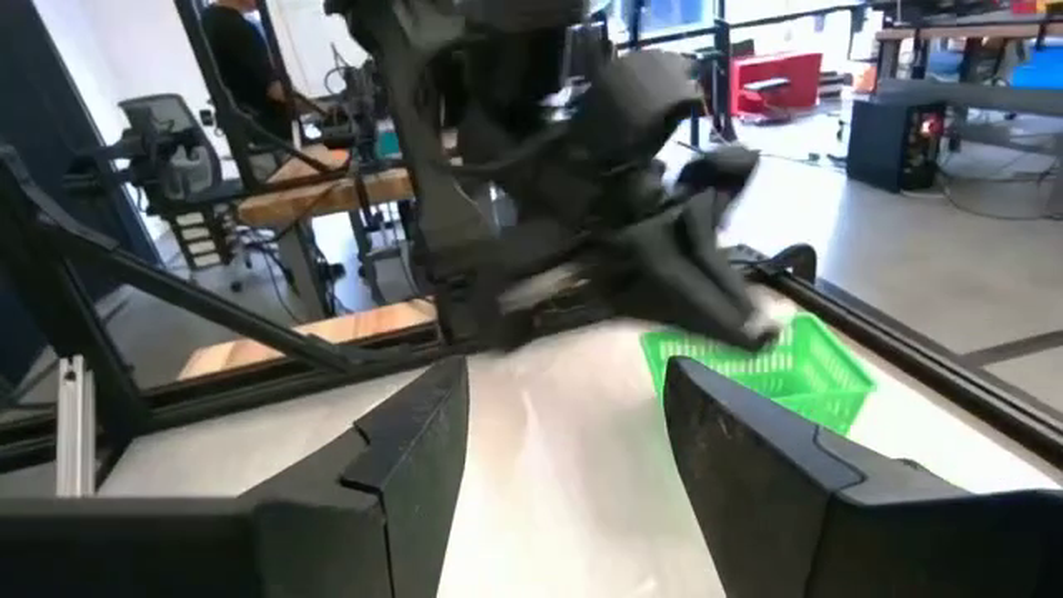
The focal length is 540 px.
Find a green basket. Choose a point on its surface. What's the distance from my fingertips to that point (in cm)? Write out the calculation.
Where the fingertips would meet: at (581, 385), depth: about 10.9 cm
Green basket: at (806, 372), depth: about 46.3 cm
Forward = object depth - fingertip depth = 46.3 - 10.9 = 35.4 cm
Right of the fingertips: about 22.8 cm
Down from the fingertips: about 5.0 cm
Straight-line distance = sqrt(forward^2 + right^2 + down^2) = sqrt(35.4^2 + 22.8^2 + 5.0^2) = 42.4 cm
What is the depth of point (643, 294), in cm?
25.3
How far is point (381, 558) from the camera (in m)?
0.06
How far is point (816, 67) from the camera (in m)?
4.44
